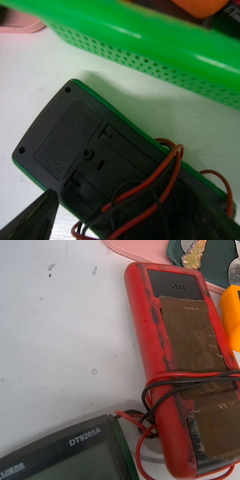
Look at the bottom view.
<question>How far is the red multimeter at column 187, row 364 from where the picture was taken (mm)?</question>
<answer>168 millimetres</answer>
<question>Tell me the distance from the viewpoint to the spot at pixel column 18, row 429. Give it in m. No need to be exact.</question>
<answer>0.19 metres</answer>
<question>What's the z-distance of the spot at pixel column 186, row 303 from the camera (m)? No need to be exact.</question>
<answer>0.20 metres</answer>
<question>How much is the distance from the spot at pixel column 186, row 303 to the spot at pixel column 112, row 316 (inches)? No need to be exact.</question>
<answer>3 inches</answer>
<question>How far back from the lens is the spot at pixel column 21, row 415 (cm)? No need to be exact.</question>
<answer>19 centimetres</answer>
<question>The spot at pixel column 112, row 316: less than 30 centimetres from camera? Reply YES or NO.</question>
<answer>YES</answer>
